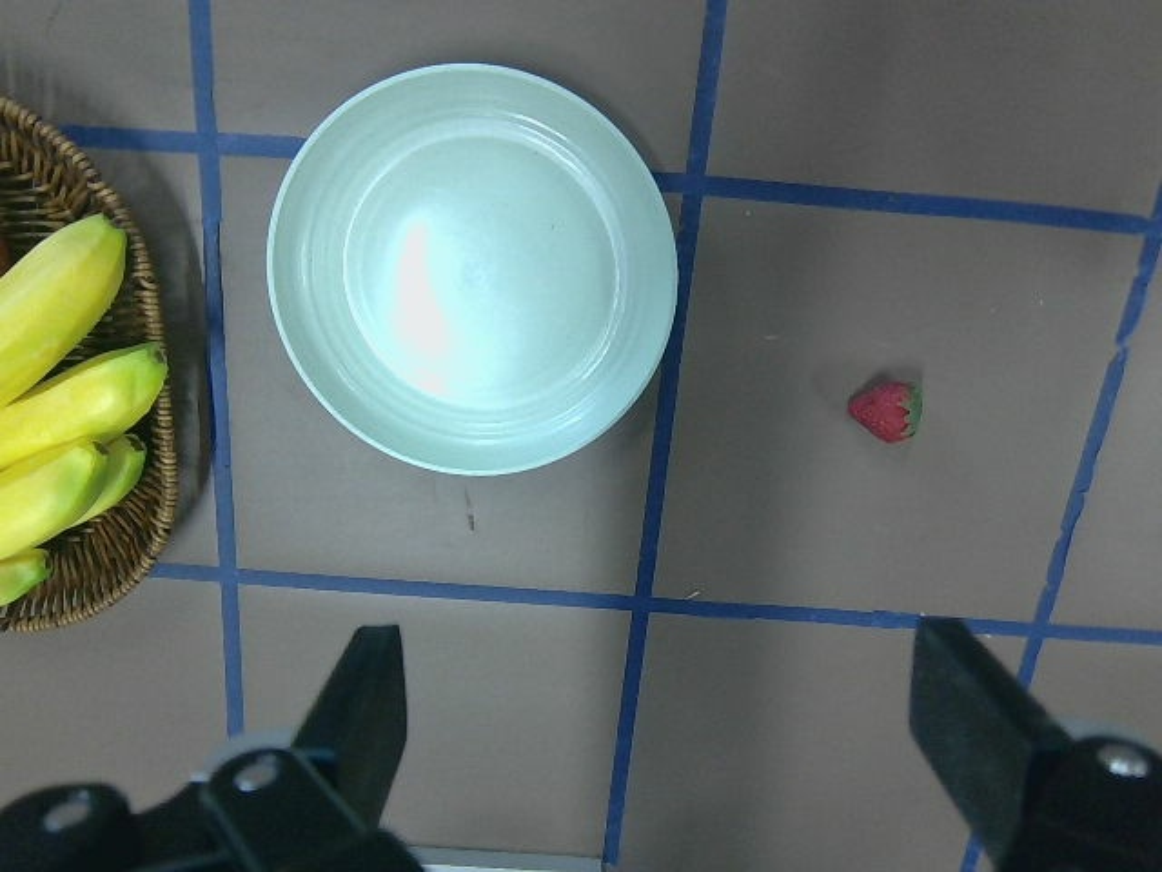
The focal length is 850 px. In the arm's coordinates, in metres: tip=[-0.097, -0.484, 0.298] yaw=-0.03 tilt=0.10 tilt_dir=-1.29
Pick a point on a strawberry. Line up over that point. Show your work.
Strawberry: at (890, 407)
Going straight down, the gripper lands at: (611, 339)
Error right in the image ≈ 0.142 m
Error up in the image ≈ -0.036 m
Image right, in the arm's axes = (cos(yaw), sin(yaw)) = (cos(-0.03), sin(-0.03)) = (1.000, -0.030)
Image up, in the arm's axes = (-sin(yaw), cos(yaw)) = (0.030, 1.000)
Move = error right * image right + error up * image up = 0.142 * (1.000, -0.030) + (-0.036) * (0.030, 1.000) = (0.141, -0.040) m
Target = tip + move = (-0.097, -0.484) + (0.141, -0.040) = (0.044, -0.524) m
Length of the move = sqrt(0.141^2 + (-0.040)^2) = 0.147 m
Lined up before moving (within 0.02 m)? 0.147 >= 0.02, so no
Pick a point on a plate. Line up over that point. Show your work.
Plate: at (474, 264)
Going straight down, the gripper lands at: (611, 339)
Error right in the image ≈ -0.068 m
Error up in the image ≈ 0.039 m
Image right, in the arm's axes = (cos(yaw), sin(yaw)) = (cos(-0.03), sin(-0.03)) = (1.000, -0.030)
Image up, in the arm's axes = (-sin(yaw), cos(yaw)) = (0.030, 1.000)
Move = error right * image right + error up * image up = -0.068 * (1.000, -0.030) + 0.039 * (0.030, 1.000) = (-0.067, 0.041) m
Target = tip + move = (-0.097, -0.484) + (-0.067, 0.041) = (-0.164, -0.443) m
Length of the move = sqrt((-0.067)^2 + 0.041^2) = 0.079 m
Lined up before moving (within 0.02 m)? 0.079 >= 0.02, so no
